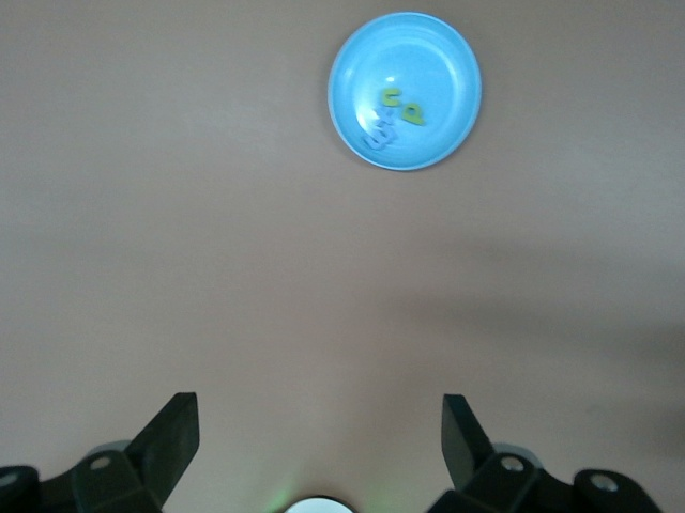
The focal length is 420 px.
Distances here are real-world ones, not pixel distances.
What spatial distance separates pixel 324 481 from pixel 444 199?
0.510m

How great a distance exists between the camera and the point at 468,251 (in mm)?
607

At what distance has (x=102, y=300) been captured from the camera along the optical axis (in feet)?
2.202

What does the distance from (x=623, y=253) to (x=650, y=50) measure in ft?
0.884

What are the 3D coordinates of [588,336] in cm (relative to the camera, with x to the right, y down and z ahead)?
(36.3, 11.3, 61.8)

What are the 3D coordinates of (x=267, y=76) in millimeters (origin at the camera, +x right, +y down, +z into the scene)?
(-111, -260, 581)

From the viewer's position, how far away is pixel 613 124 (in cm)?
55.7

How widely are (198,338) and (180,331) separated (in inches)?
1.24

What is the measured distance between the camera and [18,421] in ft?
2.397

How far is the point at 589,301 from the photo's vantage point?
0.608m

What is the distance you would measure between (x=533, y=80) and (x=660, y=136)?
188 millimetres

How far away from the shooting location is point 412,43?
550 millimetres

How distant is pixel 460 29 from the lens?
55.0cm

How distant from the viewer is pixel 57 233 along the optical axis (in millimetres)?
654

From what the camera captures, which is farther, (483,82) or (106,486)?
(483,82)

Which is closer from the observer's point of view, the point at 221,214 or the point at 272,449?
the point at 221,214

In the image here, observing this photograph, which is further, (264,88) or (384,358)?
(384,358)
